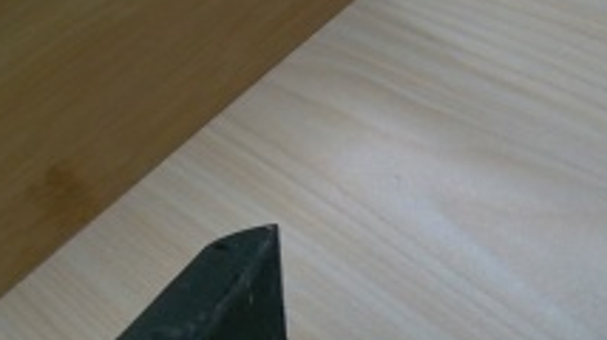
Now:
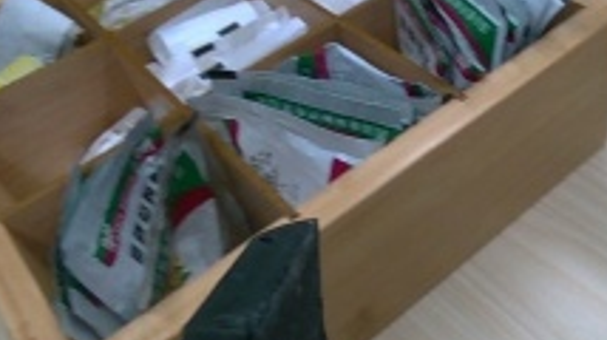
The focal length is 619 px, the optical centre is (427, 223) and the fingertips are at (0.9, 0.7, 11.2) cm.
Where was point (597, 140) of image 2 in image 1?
out of view
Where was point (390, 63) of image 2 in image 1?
out of view
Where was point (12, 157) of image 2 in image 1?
out of view
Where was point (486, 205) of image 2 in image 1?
[220, 32]
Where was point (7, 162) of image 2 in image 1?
out of view
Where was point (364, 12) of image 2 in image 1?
out of view
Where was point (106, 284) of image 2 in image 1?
out of view
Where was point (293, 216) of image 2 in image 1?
out of view
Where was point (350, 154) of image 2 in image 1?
out of view
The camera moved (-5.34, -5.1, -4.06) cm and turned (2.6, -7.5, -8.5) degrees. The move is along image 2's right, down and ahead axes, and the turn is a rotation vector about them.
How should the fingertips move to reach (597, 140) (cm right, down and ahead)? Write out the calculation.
Match in image 1: out of view, so can't triangulate
Depth ≈ 28.0 cm
Right of the camera = (x - centre x) * depth / focal length = (597 - 427) * 28.0 / 619 = 7.7 cm
Down from the camera = (y - centre y) * depth / focal length = (140 - 223) * 28.0 / 619 = -3.8 cm
From the fingertips = (right, down, depth) - fingertips = (7.7, -3.8, 28.0) - (0.9, 0.7, 11.2) = (6.8, -4.5, 16.8) cm
If I closed now, would that point be between the fingertips? no
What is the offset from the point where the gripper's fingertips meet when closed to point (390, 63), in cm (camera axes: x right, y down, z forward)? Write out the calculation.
Match in image 1: out of view, so can't triangulate
Depth ≈ 22.8 cm
Right of the camera = (x - centre x) * depth / focal length = (390 - 427) * 22.8 / 619 = -1.4 cm
Down from the camera = (y - centre y) * depth / focal length = (63 - 223) * 22.8 / 619 = -5.9 cm
From the fingertips = (right, down, depth) - fingertips = (-1.4, -5.9, 22.8) - (0.9, 0.7, 11.2) = (-2.3, -6.6, 11.6) cm
If I closed now, would that point be between the fingertips? no
